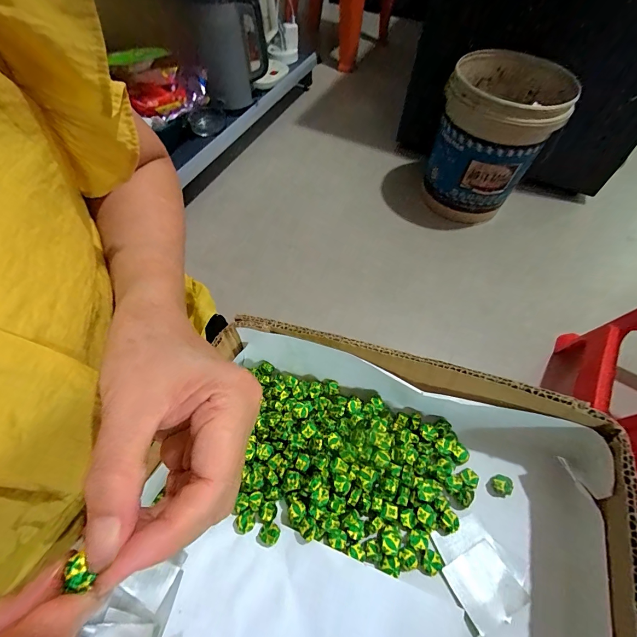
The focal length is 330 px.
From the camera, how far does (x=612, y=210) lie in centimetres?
94.4

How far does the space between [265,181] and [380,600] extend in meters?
1.03

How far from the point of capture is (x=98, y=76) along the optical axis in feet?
0.45

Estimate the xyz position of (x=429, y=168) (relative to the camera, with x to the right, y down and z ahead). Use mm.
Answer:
(297, -400, 879)

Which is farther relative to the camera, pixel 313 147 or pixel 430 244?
pixel 313 147

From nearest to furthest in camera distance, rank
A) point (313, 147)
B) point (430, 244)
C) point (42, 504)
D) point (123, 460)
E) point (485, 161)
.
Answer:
point (123, 460), point (42, 504), point (485, 161), point (430, 244), point (313, 147)

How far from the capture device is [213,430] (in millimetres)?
135

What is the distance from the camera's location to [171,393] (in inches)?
5.56

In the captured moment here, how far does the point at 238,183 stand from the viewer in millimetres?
1018

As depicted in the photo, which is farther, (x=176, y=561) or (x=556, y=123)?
(x=556, y=123)

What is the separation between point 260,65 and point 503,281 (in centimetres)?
92.9

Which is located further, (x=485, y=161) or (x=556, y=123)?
(x=485, y=161)

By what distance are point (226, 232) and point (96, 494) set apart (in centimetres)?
100.6

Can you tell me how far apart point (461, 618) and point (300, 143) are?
1192mm

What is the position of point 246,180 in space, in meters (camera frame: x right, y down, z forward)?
(-0.222, -0.425, 1.019)

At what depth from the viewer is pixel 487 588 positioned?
0.644 feet

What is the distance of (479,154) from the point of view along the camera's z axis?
765 mm

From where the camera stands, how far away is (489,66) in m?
0.78

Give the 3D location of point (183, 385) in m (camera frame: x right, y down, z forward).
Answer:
(-0.059, 0.029, 0.143)

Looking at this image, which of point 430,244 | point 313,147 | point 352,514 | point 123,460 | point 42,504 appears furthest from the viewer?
point 313,147

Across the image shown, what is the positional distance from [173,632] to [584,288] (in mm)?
1075

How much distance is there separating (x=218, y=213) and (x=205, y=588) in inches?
39.24

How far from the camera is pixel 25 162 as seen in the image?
0.14 m
